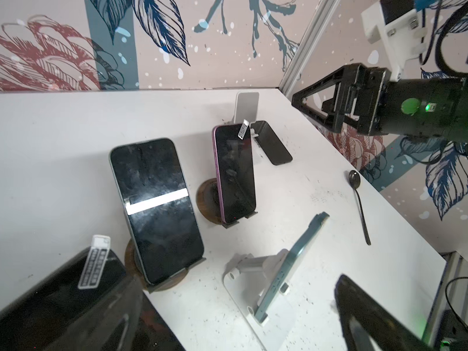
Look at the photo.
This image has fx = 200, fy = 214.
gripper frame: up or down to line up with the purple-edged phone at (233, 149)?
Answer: Go down.
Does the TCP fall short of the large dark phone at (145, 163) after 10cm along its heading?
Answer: Yes
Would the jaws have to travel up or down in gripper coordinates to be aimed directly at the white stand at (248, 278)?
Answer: Go down.
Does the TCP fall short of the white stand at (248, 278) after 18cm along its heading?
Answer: No
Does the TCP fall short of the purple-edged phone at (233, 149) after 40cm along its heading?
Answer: No
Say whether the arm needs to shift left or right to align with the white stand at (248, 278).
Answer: It's right for the white stand at (248, 278).
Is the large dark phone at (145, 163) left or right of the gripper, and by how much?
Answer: My estimate is 10.0cm to the left.
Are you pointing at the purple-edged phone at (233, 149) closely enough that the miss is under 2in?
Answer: Yes
